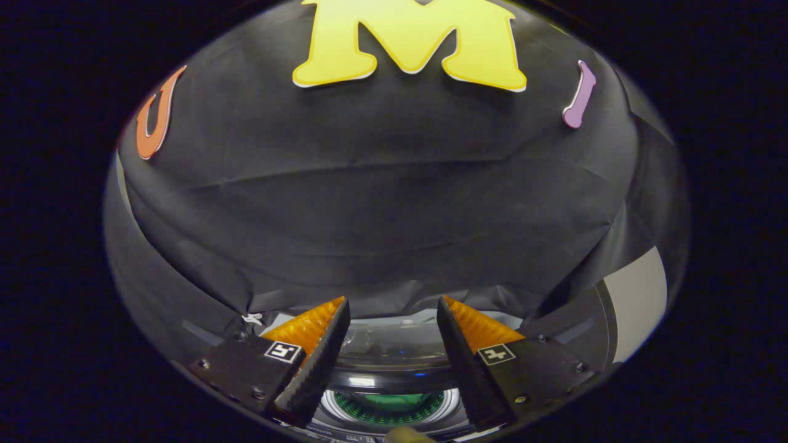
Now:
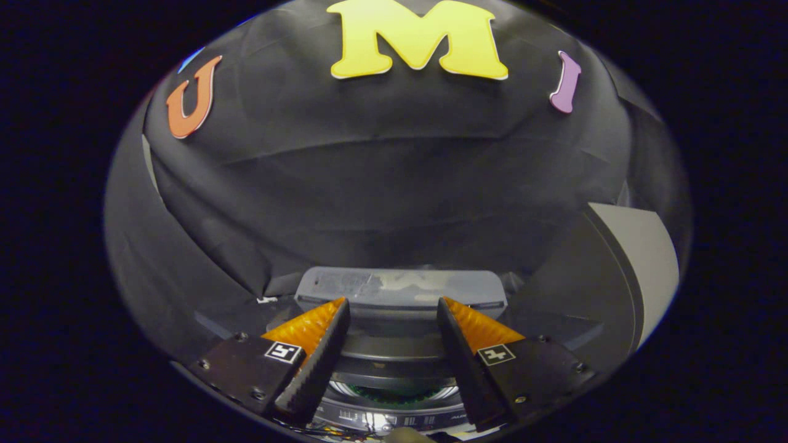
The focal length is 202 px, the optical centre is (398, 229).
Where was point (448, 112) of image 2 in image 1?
[445, 130]
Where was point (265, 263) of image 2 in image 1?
[245, 282]
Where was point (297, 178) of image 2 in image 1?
[265, 206]
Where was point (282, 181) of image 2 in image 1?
[250, 208]
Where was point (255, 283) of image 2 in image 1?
[238, 302]
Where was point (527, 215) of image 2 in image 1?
[520, 234]
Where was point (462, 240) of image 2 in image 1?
[449, 260]
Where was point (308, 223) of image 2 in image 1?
[284, 248]
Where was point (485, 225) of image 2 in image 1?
[474, 246]
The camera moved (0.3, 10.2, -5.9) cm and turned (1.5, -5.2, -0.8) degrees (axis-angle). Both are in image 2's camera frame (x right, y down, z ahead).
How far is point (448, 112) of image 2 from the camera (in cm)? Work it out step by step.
Match in image 1: (445, 130)
Lens distortion: too large to triangulate
Depth ≈ 35.2 cm
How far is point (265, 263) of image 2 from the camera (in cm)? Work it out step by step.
Match in image 1: (245, 282)
Lens distortion: too large to triangulate
Depth ≈ 82.1 cm
